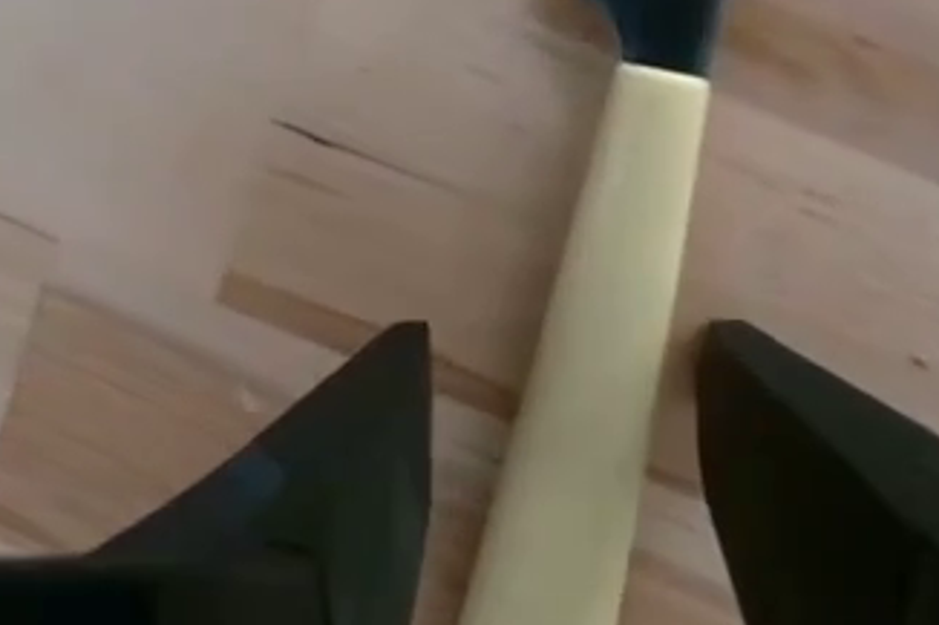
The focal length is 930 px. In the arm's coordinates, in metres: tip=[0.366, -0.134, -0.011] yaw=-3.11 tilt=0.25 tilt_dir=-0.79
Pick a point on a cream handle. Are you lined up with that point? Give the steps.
Cream handle: pixel (540, 623)
Spot straight below the gripper: (558, 353)
Gap right in the picture ≈ 0.000 m
Gap up in the picture ≈ -0.024 m
Picture right, in the arm's axes = (cos(yaw), sin(yaw)) = (cos(-3.11), sin(-3.11)) = (-1.000, -0.032)
Picture up, in the arm's axes = (-sin(yaw), cos(yaw)) = (0.032, -1.000)
Move = gap right × picture right + gap up × picture up = 0.000 × (-1.000, -0.032) + (-0.024) × (0.032, -1.000) = (-0.001, 0.024) m
Goal = tip + move = (0.366, -0.134) + (-0.001, 0.024) = (0.365, -0.110) m
Distance to move = √((-0.001)² + 0.024²) = 0.024 m
Lined up (within 0.02 m)? 0.024 ≥ 0.02, so no
